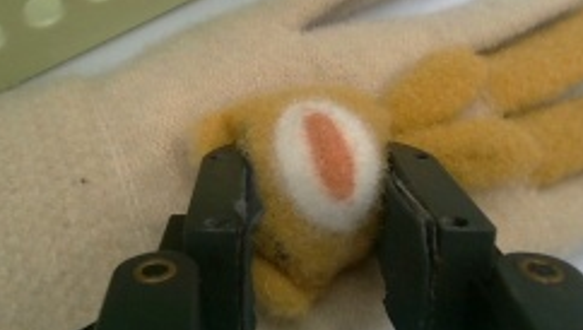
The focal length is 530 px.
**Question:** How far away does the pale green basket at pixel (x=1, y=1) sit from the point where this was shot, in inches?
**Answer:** 4.4

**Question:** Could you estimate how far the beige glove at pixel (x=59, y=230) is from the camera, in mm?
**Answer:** 101

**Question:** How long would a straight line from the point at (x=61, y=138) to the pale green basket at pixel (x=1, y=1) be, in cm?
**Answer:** 3.3

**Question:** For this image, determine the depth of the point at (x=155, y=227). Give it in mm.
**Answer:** 94

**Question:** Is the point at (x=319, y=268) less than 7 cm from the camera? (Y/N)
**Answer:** N

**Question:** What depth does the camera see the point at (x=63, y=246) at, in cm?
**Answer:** 9.6

